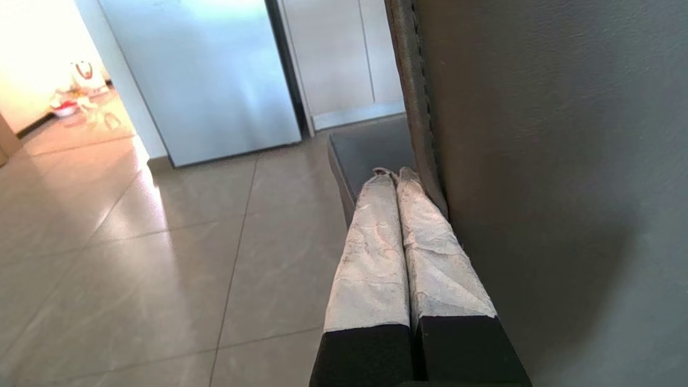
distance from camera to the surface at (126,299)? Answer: 1.25 meters
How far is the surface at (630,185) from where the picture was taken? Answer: 0.15 meters
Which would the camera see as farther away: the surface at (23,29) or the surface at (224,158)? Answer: The surface at (23,29)
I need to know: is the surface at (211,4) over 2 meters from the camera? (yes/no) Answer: No
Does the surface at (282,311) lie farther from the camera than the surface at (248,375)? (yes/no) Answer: Yes
